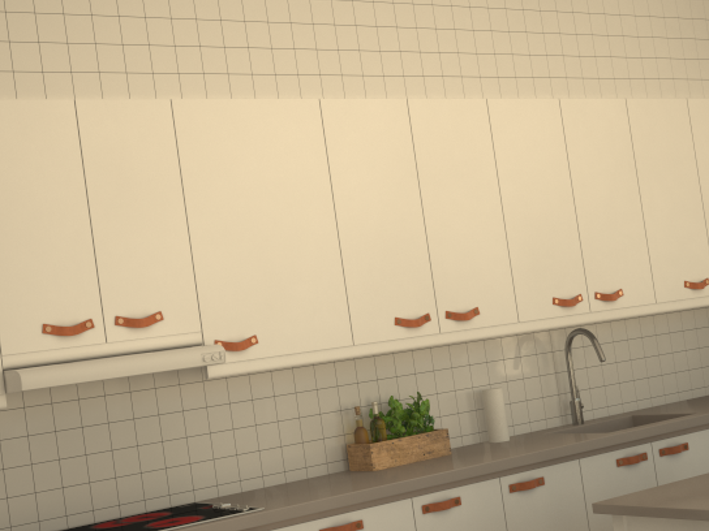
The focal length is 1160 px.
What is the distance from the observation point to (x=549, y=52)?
4.95 metres

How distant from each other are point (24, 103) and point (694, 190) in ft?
10.2

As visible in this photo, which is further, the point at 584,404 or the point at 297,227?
the point at 584,404

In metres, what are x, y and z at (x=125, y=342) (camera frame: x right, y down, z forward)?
(-0.74, 0.25, 3.71)

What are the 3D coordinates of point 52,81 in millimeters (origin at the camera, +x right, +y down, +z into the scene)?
(-969, -591, 3701)

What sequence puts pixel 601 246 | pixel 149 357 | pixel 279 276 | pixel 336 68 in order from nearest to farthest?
pixel 149 357 → pixel 279 276 → pixel 336 68 → pixel 601 246

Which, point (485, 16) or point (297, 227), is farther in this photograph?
point (485, 16)

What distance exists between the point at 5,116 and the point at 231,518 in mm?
1439

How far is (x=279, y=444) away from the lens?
4348mm

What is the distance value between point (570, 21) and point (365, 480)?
224 cm

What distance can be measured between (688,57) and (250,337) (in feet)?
8.85

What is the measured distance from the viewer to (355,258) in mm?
4250

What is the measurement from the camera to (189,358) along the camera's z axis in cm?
366

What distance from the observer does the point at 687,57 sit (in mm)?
5440

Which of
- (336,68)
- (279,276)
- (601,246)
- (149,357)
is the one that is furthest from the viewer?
(601,246)

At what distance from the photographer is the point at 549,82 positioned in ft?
16.2

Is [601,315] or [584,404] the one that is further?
[584,404]

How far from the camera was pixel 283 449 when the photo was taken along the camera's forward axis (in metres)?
4.35

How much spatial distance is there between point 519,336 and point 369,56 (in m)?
1.45

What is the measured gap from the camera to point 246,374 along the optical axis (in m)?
4.31

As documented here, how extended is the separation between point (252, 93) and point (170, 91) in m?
0.32

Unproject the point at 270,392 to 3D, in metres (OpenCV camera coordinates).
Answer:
(-0.32, 0.48, 4.36)

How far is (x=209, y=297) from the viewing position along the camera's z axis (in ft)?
12.8
